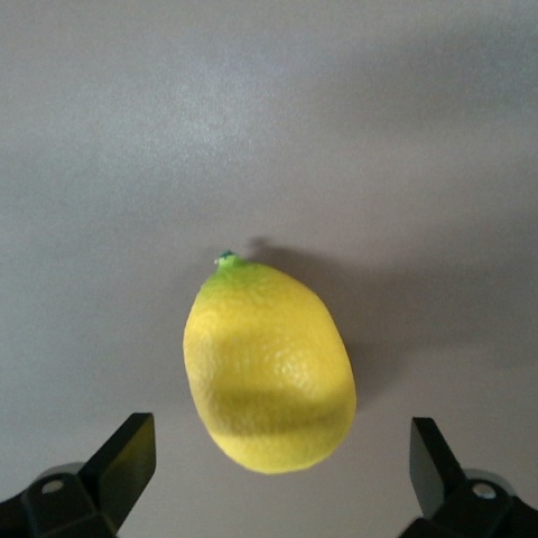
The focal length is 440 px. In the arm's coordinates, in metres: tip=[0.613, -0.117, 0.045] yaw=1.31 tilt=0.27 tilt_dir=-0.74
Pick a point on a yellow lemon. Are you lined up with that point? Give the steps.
Yellow lemon: at (268, 363)
Going straight down, the gripper lands at: (283, 437)
Offset right in the image ≈ -0.003 m
Offset up in the image ≈ 0.035 m
Image right, in the arm's axes = (cos(yaw), sin(yaw)) = (cos(1.31), sin(1.31)) = (0.258, 0.966)
Image up, in the arm's axes = (-sin(yaw), cos(yaw)) = (-0.966, 0.258)
Move = offset right × image right + offset up × image up = -0.003 × (0.258, 0.966) + 0.035 × (-0.966, 0.258) = (-0.035, 0.006) m
Target = tip + move = (0.613, -0.117) + (-0.035, 0.006) = (0.578, -0.111) m
Length of the move = √((-0.035)² + 0.006²) = 0.036 m
Lined up (within 0.02 m)? 0.036 ≥ 0.02, so no
